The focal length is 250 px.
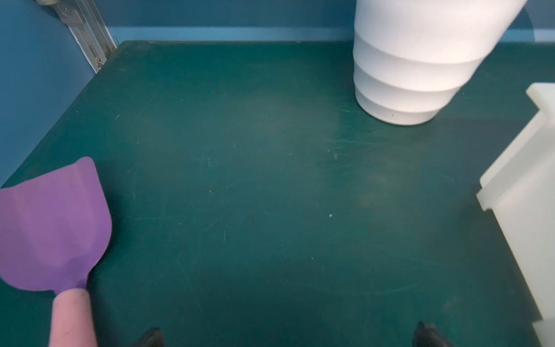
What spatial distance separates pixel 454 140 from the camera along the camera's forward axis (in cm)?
23.6

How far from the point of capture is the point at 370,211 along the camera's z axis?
191 millimetres

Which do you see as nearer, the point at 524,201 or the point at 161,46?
the point at 524,201

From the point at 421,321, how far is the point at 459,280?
1.56 inches

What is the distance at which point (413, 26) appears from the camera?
183mm

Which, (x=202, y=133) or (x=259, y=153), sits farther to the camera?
(x=202, y=133)

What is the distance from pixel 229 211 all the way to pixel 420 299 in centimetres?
14.3

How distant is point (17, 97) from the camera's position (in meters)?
0.296

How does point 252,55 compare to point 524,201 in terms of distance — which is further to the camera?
point 252,55

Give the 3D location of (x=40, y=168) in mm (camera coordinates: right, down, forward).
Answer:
(-212, -4, 234)

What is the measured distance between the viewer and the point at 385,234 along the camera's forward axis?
7.04 inches

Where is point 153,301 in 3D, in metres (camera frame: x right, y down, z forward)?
(-0.078, 0.076, 0.157)

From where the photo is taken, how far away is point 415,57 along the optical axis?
196 mm

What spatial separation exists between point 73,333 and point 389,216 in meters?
0.207

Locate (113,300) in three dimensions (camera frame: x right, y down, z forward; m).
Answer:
(-0.104, 0.076, 0.158)

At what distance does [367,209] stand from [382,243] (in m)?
0.028

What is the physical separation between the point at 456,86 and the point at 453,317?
0.573 feet

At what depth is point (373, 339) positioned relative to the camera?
13.8 centimetres

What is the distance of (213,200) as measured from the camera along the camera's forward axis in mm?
203

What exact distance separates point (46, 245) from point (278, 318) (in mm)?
165

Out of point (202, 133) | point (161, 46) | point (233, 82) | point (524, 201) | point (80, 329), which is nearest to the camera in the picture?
point (80, 329)

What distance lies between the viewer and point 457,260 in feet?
0.540

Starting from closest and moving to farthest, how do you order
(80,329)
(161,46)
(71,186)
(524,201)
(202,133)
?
1. (80,329)
2. (524,201)
3. (71,186)
4. (202,133)
5. (161,46)
